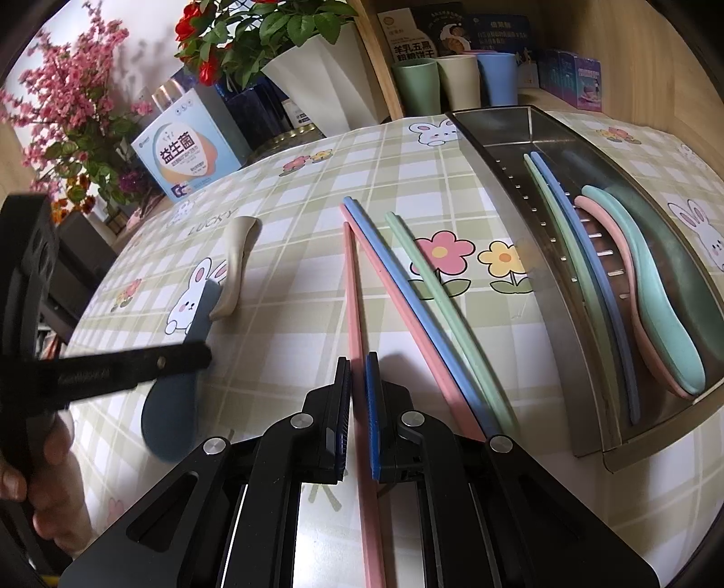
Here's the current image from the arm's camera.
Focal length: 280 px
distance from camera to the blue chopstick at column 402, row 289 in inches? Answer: About 5.9 inches.
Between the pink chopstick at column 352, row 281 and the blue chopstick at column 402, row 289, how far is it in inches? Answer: approx 1.3 inches
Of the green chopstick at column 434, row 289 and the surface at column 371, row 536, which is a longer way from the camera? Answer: The green chopstick at column 434, row 289, by depth.
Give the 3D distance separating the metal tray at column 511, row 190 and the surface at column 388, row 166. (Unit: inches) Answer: approx 6.5 inches
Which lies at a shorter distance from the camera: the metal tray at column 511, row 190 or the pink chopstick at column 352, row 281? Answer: Looks like the metal tray.
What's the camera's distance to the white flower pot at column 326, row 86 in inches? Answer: Close to 12.7 inches.
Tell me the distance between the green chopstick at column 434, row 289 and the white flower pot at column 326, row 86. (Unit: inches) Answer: Roughly 14.5 inches.
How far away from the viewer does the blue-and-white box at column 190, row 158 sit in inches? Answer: Approximately 20.2 inches.
